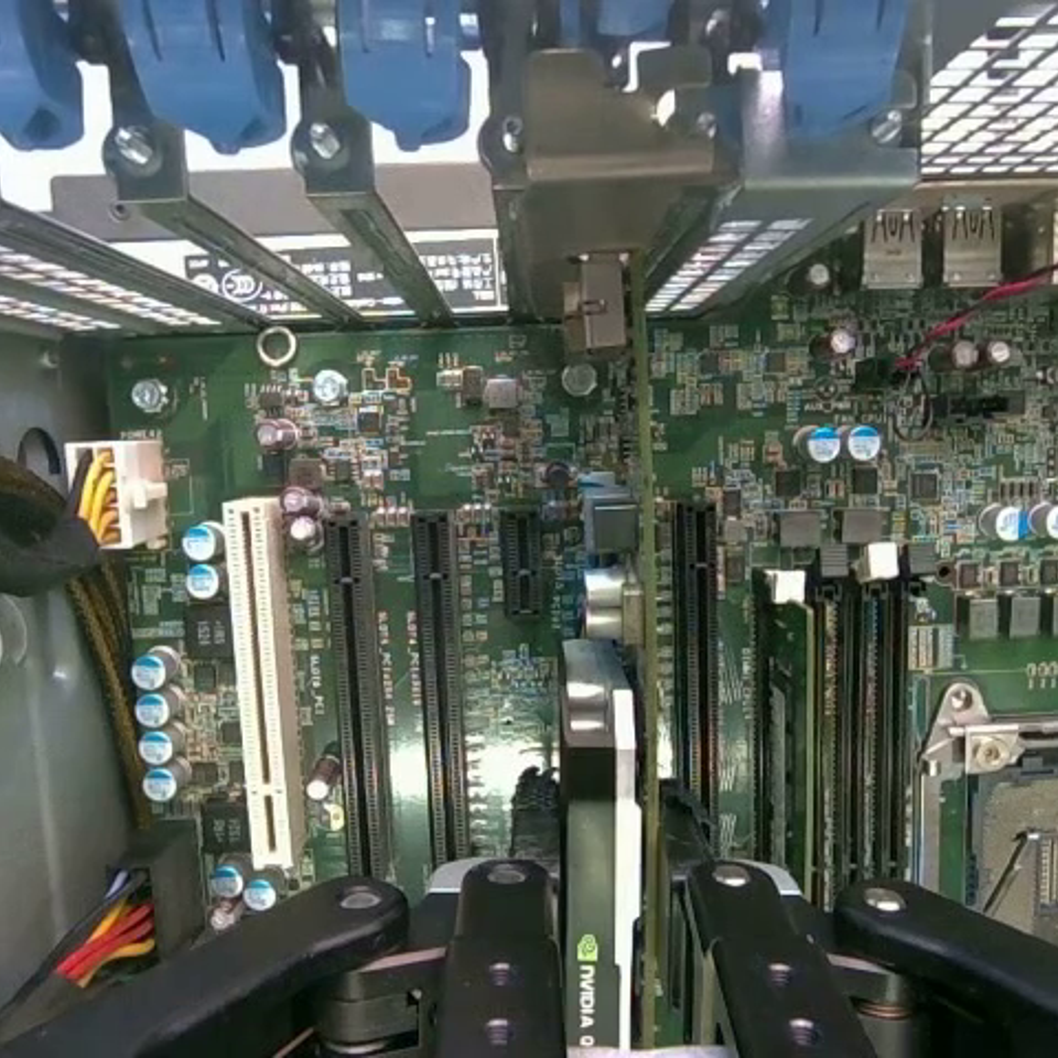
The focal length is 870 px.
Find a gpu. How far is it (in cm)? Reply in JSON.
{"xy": [600, 728], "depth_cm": 13.2}
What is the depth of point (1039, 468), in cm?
21.0
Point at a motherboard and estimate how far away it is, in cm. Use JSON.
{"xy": [450, 422], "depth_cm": 20.5}
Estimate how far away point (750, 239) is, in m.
0.121
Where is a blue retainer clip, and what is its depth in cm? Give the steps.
Position in the image: (404, 56)
Edges: (342, 74), (468, 74)
Apparent size = 468 − 342 = 126 px
Physical size ≈ 1.2 cm
Depth = focal length × physical size ÷ apparent size = 870 × 1.2 ÷ 126 = 8.3 cm
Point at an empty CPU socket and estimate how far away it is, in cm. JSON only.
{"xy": [1056, 836], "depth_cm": 22.0}
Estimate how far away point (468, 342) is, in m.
0.203
